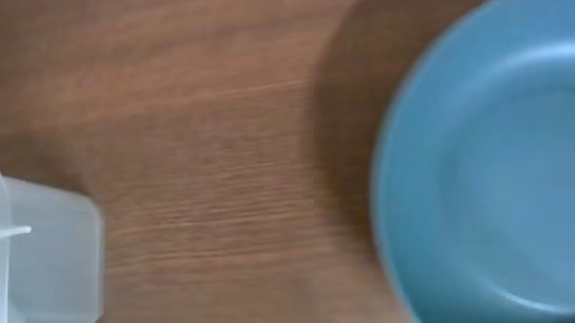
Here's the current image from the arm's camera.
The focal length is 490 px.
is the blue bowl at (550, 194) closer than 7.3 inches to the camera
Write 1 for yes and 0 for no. 0
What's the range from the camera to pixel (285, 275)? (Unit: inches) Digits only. 10.8
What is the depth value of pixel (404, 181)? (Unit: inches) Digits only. 10.1
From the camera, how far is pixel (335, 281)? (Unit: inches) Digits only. 10.7
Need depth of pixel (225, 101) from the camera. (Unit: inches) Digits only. 11.1
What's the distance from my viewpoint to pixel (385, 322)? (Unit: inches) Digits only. 10.7
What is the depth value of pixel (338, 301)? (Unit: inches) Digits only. 10.7
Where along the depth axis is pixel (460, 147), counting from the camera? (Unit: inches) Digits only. 10.8
